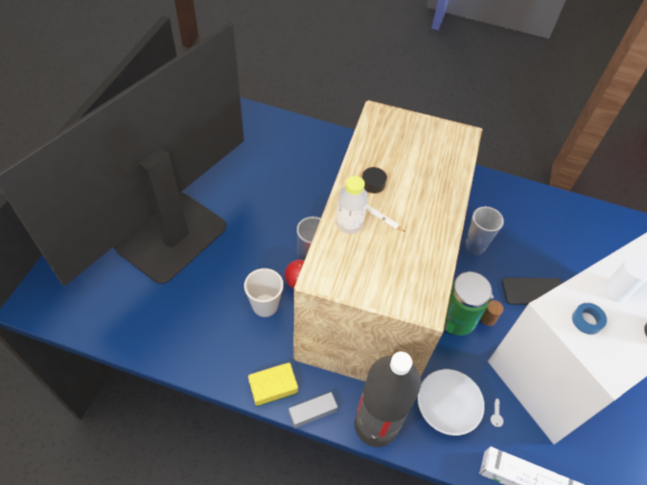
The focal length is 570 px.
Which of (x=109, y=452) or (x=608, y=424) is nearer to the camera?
(x=608, y=424)

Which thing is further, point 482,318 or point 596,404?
point 482,318

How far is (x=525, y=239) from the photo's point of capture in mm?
1392

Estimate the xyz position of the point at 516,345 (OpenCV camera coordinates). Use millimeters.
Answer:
(370, 198, 1082)

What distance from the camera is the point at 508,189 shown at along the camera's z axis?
1.482 metres

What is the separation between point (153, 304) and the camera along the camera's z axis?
48.95 inches

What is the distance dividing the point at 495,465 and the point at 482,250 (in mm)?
497

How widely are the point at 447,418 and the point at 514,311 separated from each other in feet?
1.011

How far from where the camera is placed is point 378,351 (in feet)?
3.402

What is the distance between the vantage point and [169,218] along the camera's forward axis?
4.067 feet

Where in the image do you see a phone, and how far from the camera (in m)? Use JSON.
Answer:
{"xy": [527, 288], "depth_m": 1.300}

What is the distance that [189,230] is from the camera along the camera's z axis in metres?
1.347

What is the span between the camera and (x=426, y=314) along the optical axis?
93.0 centimetres

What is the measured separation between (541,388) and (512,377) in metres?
0.080

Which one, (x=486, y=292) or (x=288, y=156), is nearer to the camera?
(x=486, y=292)

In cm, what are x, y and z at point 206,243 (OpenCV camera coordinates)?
(-27.1, 0.3, 132.7)

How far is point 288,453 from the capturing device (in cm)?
169.2

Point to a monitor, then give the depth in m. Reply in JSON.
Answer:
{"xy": [134, 169], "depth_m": 1.104}

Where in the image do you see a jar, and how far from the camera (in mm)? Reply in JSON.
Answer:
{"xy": [467, 303], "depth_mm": 1123}

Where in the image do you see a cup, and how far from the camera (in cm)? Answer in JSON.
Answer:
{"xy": [264, 289], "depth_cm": 125.1}

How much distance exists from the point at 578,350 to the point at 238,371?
64.7 cm
